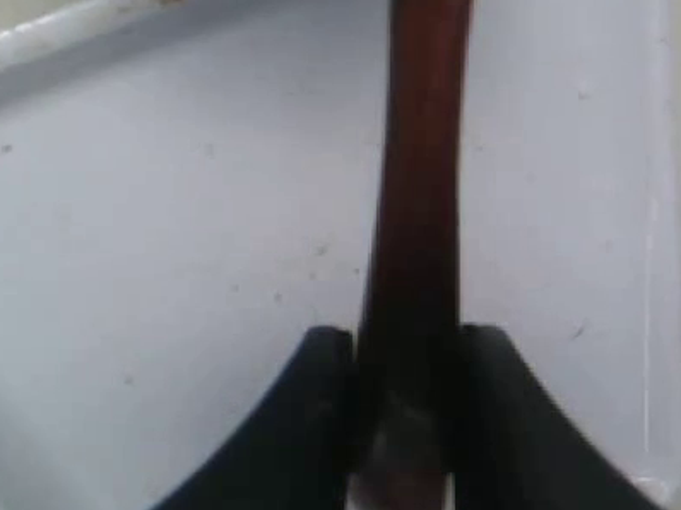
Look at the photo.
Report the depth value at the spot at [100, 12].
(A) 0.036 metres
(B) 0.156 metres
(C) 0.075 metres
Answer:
B
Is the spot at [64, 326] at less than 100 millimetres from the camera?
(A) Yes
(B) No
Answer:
B
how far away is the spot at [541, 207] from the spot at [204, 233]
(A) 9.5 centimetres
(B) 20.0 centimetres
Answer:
A
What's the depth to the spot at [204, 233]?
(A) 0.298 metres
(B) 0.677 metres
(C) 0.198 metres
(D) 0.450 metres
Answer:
C
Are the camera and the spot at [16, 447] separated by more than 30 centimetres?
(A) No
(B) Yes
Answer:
A
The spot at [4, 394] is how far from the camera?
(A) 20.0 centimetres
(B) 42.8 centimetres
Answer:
A
